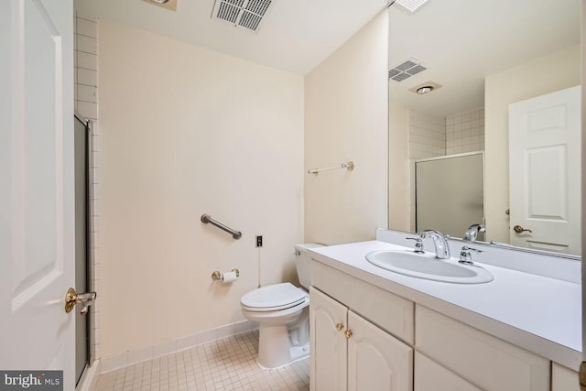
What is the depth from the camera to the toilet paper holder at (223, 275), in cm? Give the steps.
Edges: (211, 278), (239, 274)
Real span parallel to the image plane ≈ 22.6 cm
Span in pixels = √((239 − 211)² + (278 − 274)²) = 28 px
Focal length ≈ 230 px
Distance = focal length × real span ÷ span in pixels = 230 × 22.6 ÷ 28 = 185.6 cm
